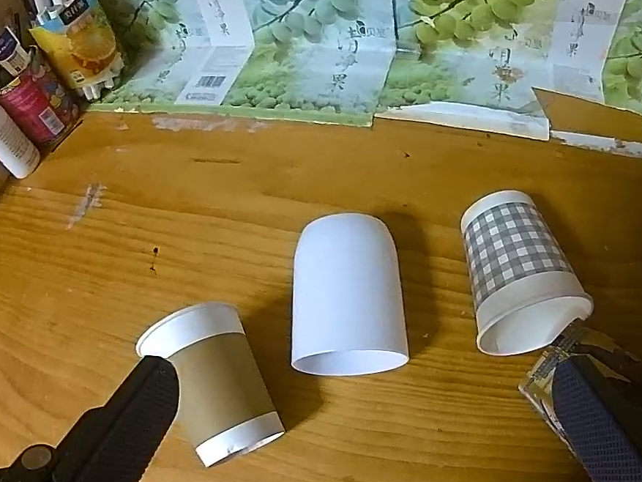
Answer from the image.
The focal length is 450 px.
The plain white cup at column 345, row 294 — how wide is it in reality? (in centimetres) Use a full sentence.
To fit around the plain white cup at column 345, row 294, the fingers should spread 6 centimetres.
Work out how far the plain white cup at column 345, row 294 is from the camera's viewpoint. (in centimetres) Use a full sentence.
Measured from the camera, the plain white cup at column 345, row 294 is 24 centimetres away.
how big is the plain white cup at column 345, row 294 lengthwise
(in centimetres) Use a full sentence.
At its longest, the plain white cup at column 345, row 294 measures roughly 10 centimetres.
